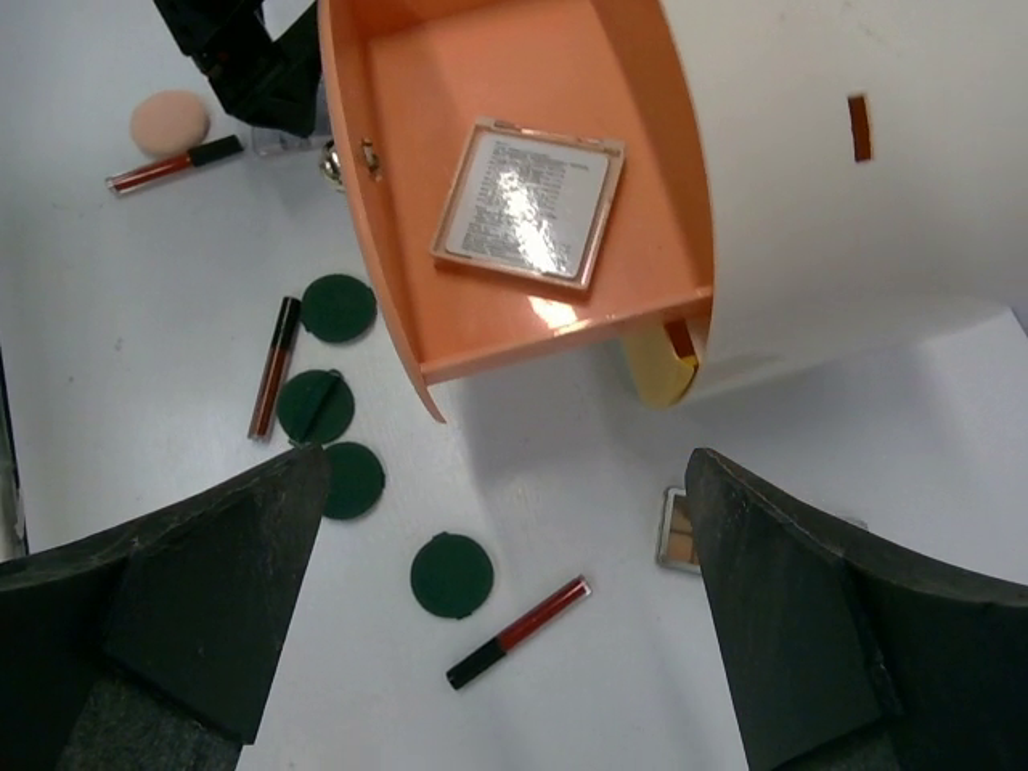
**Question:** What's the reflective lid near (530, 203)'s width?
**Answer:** 70 mm

